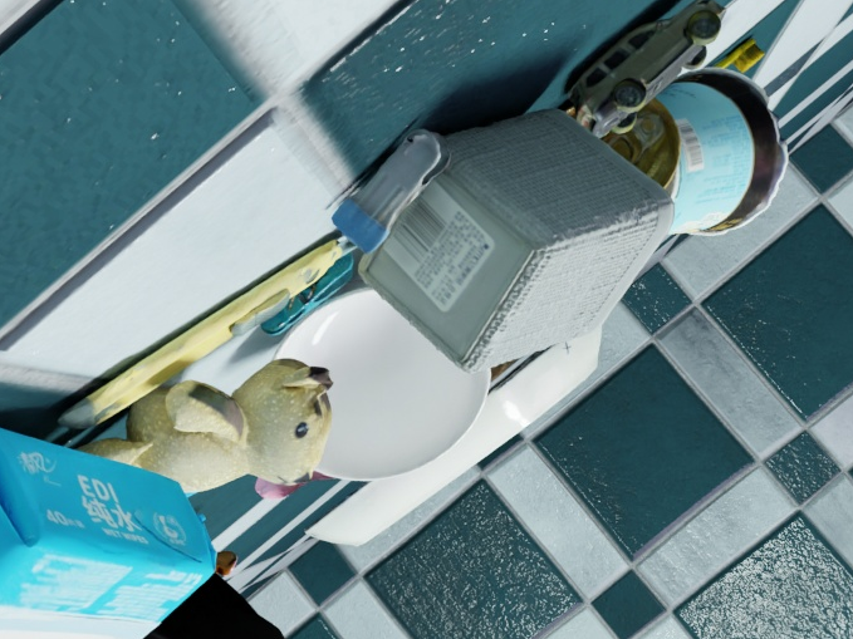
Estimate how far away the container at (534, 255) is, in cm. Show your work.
Opposite edges: (598, 137), (438, 349)
Actual size ≈ 12.4 cm
Size in pixels = √((598 - 438)² + (349 - 137)²) = 266 px
Focal length ≈ 1150 px
Depth = focal length · actual size / size in pixels = 1150 · 12.4 / 266 = 53.6 cm
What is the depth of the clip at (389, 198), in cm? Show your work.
Opposite edges: (343, 238), (443, 138)
Actual size ≈ 5.8 cm
Size in pixels = √((443 - 343)² + (238 - 138)²) = 141 px
Depth = focal length · actual size / size in pixels = 1150 · 5.8 / 141 = 47.3 cm
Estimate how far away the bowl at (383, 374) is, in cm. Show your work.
Opposite edges: (286, 336), (447, 450)
Actual size ≈ 10.6 cm
Size in pixels = √((447 - 286)² + (450 - 336)²) = 197 px
Depth = focal length · actual size / size in pixels = 1150 · 10.6 / 197 = 61.9 cm
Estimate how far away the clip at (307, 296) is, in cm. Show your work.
Opposite edges: (266, 334), (356, 260)
Actual size ≈ 5.6 cm
Size in pixels = √((356 - 266)² + (334 - 260)²) = 117 px
Depth = focal length · actual size / size in pixels = 1150 · 5.6 / 117 = 55.0 cm
